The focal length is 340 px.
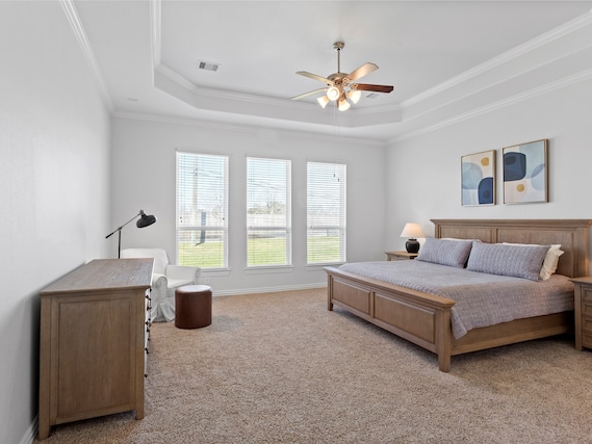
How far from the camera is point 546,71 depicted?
3745 millimetres

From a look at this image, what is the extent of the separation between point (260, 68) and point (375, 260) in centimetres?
423

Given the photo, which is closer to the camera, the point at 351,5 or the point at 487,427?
the point at 487,427

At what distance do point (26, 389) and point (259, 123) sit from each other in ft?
14.8

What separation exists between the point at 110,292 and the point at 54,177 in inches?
35.6

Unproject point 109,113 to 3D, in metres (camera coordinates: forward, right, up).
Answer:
(4.74, -2.63, 1.52)

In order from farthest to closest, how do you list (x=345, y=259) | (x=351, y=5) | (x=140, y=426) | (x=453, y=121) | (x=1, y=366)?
(x=345, y=259) → (x=453, y=121) → (x=351, y=5) → (x=140, y=426) → (x=1, y=366)

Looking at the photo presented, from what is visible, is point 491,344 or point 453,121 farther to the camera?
point 453,121

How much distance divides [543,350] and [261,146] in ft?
15.2

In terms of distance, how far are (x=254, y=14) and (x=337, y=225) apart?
13.4 ft

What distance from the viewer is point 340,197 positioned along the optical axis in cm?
653

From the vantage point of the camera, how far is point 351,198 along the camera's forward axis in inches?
258

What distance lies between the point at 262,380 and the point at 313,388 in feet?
1.36

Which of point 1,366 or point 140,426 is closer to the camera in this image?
point 1,366

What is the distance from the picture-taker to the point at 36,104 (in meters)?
1.93

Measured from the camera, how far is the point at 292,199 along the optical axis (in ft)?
19.9

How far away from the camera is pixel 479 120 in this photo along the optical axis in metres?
4.93

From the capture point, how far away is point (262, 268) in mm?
5790

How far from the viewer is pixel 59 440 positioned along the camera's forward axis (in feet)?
6.23

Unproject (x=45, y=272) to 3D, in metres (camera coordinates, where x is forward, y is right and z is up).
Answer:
(2.08, -1.56, -0.32)

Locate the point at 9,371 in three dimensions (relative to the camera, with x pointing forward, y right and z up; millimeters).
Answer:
(1631, -1397, -731)

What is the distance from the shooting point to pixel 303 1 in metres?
2.94

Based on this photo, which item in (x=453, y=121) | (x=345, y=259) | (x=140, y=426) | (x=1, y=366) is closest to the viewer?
(x=1, y=366)
